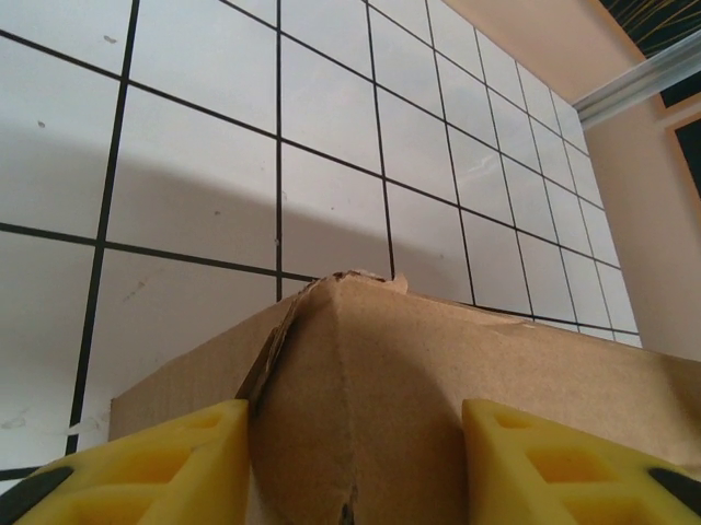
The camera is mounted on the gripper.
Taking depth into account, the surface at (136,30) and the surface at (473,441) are 290 mm apart.
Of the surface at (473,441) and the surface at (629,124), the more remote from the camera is the surface at (629,124).
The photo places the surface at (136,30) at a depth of 258 mm.
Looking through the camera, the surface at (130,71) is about 247 mm away.
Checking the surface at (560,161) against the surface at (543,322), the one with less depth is the surface at (543,322).
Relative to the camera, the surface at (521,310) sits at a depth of 438 mm.
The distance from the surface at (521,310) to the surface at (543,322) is 42 mm.
